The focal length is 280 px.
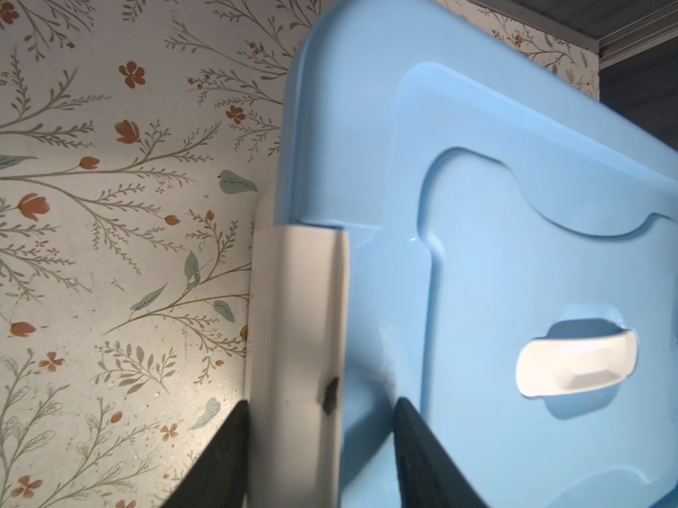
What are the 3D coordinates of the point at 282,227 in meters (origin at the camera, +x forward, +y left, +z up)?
(0.073, 0.015, 0.006)

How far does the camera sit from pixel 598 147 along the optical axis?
145 millimetres

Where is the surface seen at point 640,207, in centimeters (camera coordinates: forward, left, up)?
(16.7, -16.4, 2.4)

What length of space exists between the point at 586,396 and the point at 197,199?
0.889 feet

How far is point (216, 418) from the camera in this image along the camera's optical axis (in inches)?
9.08

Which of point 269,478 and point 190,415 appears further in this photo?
point 190,415

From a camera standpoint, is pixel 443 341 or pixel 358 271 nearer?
pixel 358 271

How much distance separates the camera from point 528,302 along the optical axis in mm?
130

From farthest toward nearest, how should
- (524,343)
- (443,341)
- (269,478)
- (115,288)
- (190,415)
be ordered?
(190,415), (115,288), (524,343), (443,341), (269,478)

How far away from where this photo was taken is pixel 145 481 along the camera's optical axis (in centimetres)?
20.6

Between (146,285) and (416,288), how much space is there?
20.1 cm

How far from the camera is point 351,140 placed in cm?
8.2

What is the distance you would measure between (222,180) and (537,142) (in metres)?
0.21

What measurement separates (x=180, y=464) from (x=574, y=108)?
32.5 cm

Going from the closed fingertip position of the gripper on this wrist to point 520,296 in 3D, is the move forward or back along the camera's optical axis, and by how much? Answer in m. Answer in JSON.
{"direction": "forward", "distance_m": 0.033}

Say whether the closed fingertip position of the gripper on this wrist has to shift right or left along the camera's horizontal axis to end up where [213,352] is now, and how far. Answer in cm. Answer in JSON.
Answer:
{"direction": "left", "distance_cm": 9.7}

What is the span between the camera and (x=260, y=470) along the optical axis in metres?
0.07

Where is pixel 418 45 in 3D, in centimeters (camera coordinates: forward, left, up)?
(9.2, -2.4, 6.1)

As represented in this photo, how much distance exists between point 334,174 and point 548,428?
0.500 ft

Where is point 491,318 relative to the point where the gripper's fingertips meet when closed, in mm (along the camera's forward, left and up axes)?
(26, -68, 26)

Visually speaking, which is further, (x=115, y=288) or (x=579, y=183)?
(x=115, y=288)

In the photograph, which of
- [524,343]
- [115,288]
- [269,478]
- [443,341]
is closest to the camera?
[269,478]

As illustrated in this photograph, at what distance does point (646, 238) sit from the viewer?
169 mm

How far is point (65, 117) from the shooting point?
0.18 m

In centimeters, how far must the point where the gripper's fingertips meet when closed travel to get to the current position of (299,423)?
2.4

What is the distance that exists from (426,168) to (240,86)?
0.21 m

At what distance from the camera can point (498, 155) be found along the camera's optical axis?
11.6 centimetres
